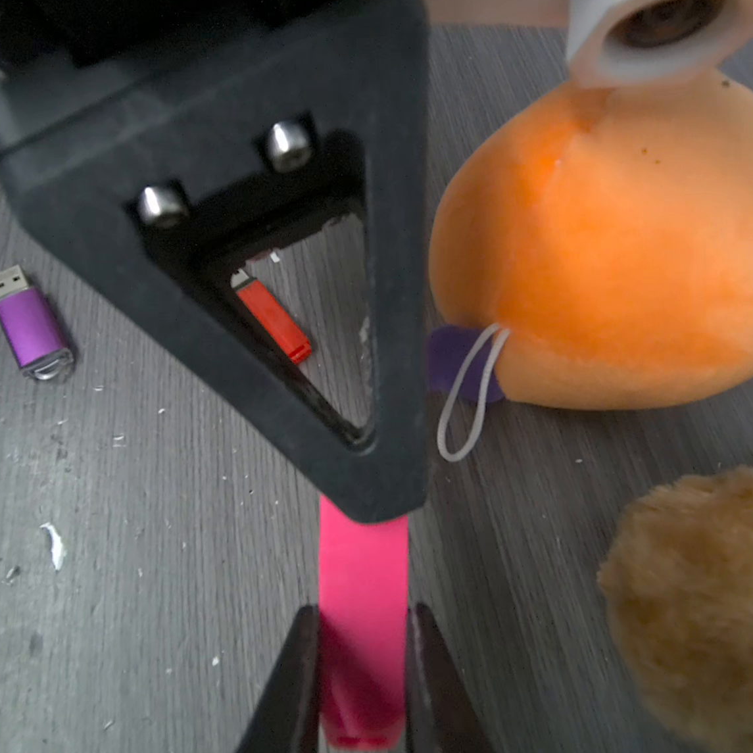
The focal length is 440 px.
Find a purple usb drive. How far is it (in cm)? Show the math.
Pixel: (33, 329)
Edges: (7, 269), (55, 378)
Apparent size = √((55 − 7)² + (378 − 269)²) = 119 px
Actual size ≈ 5.0 cm
Depth = focal length × actual size / apparent size = 440 × 5.0 / 119 = 18.5 cm
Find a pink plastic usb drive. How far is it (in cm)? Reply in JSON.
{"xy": [363, 562], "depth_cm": 8.7}
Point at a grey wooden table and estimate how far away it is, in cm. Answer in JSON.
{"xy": [33, 555], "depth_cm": 14.9}
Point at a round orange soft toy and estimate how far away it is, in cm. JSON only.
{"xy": [627, 248], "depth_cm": 11.4}
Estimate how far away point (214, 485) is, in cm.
16.3
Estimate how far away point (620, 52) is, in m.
0.10
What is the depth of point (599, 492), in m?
0.17
